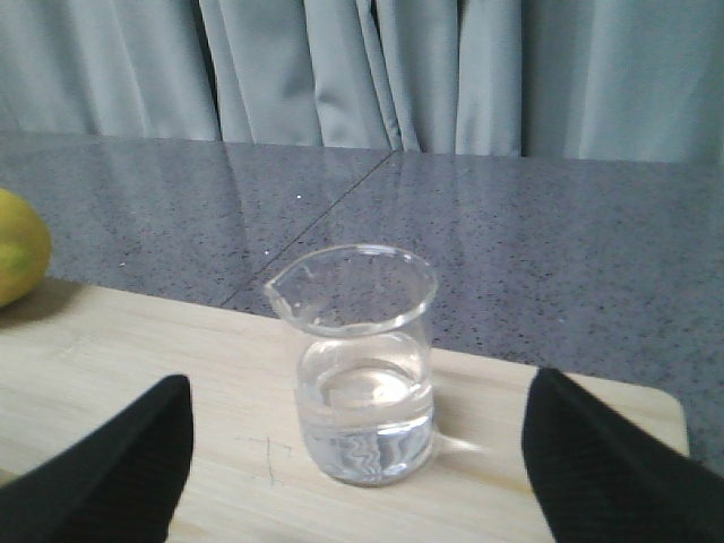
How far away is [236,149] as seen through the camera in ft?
1.93

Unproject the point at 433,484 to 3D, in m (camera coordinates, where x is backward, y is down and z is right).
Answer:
(-0.169, 0.068, 0.021)

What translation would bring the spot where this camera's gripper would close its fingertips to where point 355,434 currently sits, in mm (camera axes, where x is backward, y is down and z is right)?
(-55, 22, -4)

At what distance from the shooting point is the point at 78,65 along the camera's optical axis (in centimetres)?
67.8

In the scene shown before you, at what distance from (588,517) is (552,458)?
14 millimetres

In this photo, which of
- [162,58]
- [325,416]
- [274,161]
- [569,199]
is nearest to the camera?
[325,416]

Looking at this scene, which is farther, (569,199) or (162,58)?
(162,58)

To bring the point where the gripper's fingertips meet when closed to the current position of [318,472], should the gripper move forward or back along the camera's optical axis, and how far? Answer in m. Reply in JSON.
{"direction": "forward", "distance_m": 0.060}

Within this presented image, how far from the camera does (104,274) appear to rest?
349 millimetres

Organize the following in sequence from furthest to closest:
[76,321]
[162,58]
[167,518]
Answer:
[162,58]
[76,321]
[167,518]

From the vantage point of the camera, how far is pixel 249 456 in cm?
18.4

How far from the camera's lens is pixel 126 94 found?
66.1 centimetres

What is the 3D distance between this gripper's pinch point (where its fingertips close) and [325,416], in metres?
0.06

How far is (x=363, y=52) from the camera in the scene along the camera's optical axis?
1.673 ft

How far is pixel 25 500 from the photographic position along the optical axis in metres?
0.07

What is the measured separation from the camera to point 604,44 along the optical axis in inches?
17.25

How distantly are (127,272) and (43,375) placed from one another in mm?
128

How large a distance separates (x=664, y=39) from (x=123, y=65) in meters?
0.56

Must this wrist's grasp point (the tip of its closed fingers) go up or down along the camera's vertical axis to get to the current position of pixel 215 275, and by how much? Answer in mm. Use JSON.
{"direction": "up", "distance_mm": 22}

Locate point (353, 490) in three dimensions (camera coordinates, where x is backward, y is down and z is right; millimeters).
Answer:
(-169, 70, -4)

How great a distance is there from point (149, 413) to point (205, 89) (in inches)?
22.76

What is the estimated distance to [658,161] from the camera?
0.47 metres

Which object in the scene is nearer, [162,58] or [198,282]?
[198,282]

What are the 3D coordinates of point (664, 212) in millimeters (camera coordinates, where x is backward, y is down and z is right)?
(-379, -32, 203)

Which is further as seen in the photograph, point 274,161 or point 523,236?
point 274,161

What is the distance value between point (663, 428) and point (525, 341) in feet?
0.27

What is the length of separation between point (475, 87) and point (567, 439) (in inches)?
17.66
